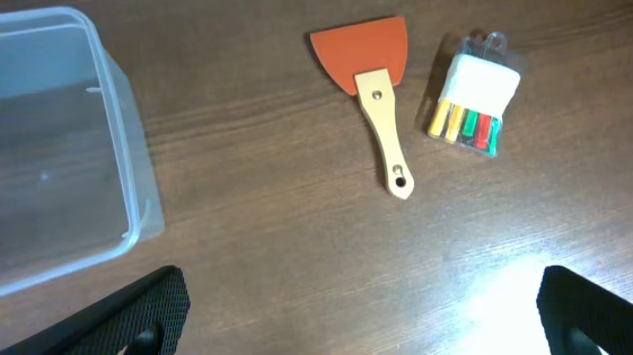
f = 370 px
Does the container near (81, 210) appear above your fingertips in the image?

yes

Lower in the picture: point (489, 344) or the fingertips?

point (489, 344)

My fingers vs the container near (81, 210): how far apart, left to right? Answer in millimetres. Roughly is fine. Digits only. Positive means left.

256

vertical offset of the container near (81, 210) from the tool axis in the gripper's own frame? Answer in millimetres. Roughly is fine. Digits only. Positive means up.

-118

